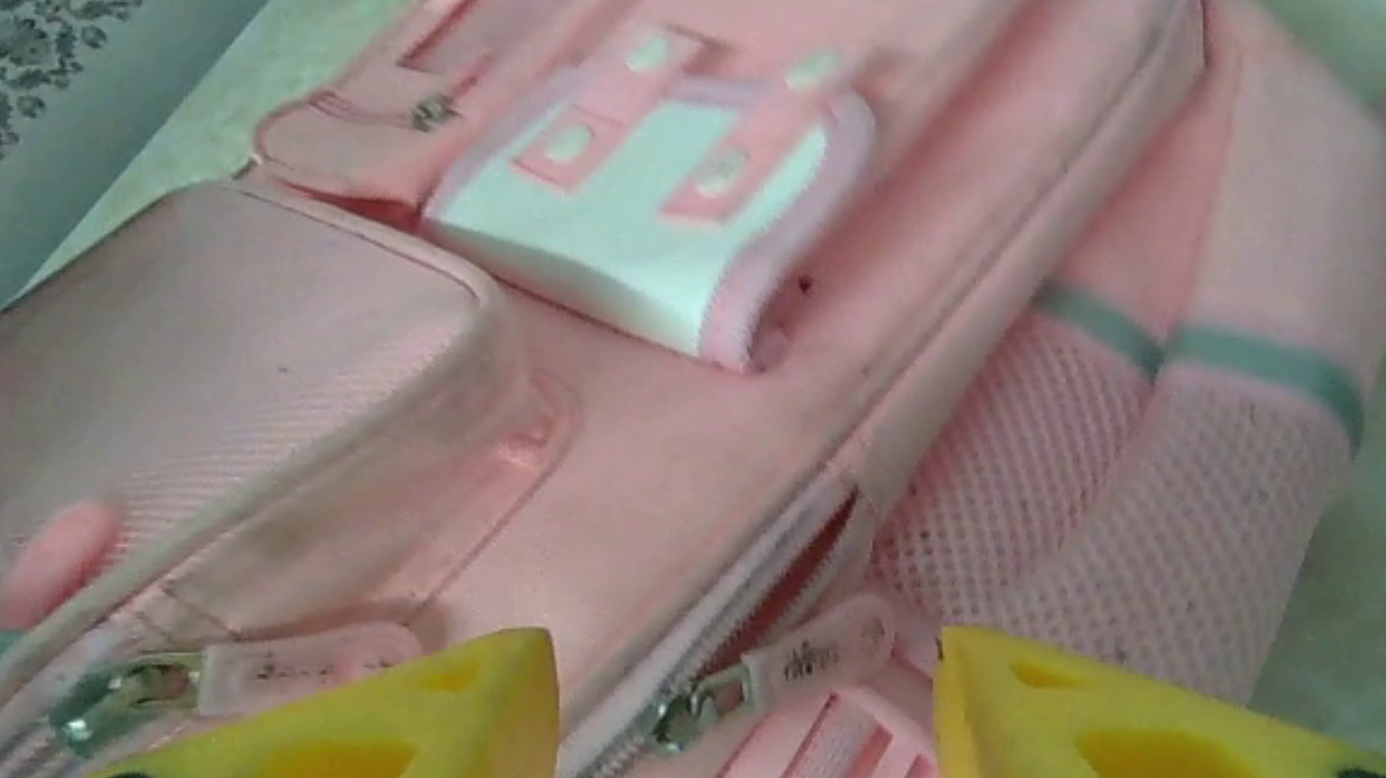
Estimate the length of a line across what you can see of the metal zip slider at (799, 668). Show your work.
Physical span ~ 4.8 cm
Endpoints: (656, 746), (892, 619)
Apparent span = sqrt((892 - 656)**2 + (746 - 619)**2) = 268 px
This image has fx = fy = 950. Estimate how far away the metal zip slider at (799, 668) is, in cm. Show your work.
Depth = focal length * physical span / apparent span = 950 * 4.8 / 268 = 17.0 cm
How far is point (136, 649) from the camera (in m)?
0.14
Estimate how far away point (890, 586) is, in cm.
18.2
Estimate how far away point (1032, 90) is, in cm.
21.3
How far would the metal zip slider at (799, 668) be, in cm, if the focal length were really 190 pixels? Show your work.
Depth = focal length * physical span / apparent span = 190 * 4.8 / 268 = 3.4 cm
